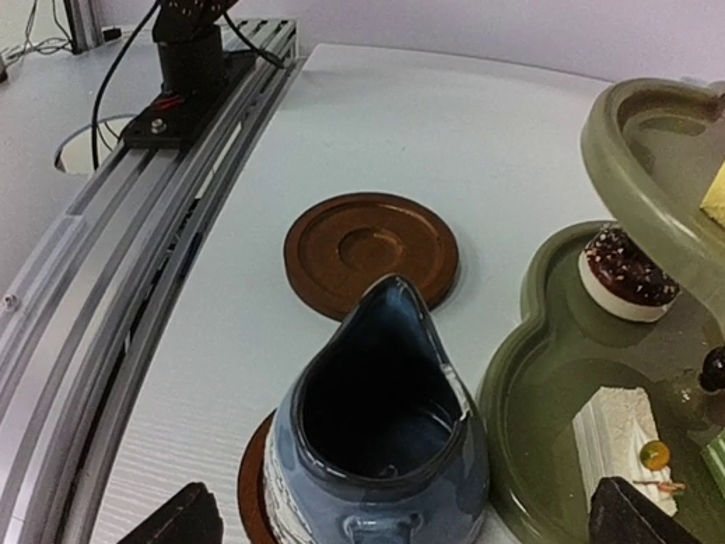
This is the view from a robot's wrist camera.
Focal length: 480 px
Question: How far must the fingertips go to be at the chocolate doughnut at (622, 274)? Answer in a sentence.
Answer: The gap from the gripper tips to the chocolate doughnut at (622, 274) is around 22.4 cm.

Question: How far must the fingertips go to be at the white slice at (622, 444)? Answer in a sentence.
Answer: The gap from the gripper tips to the white slice at (622, 444) is around 13.7 cm.

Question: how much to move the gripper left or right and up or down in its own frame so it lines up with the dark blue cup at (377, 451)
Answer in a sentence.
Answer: The alignment correction needed for the dark blue cup at (377, 451) in the end effector's frame is 1.2 cm left and 7.4 cm down.

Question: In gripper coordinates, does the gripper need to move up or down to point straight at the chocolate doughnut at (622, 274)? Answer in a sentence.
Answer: For pointing at the chocolate doughnut at (622, 274), the required vertical shift in the gripper frame is down.

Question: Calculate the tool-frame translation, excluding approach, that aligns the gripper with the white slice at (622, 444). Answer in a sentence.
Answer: To center the white slice at (622, 444) on the tool axis, the gripper moves 9.6 cm right and 6.5 cm down.

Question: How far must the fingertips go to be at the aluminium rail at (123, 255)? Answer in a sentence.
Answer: The gap from the gripper tips to the aluminium rail at (123, 255) is around 26.9 cm.

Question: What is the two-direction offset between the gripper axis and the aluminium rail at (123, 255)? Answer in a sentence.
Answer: In the gripper frame, pointing the fingers straight at the aluminium rail at (123, 255) calls for a shift of 18.3 cm left and 2.7 cm down.

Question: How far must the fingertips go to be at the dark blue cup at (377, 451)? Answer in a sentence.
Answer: The gap from the gripper tips to the dark blue cup at (377, 451) is around 11.4 cm.

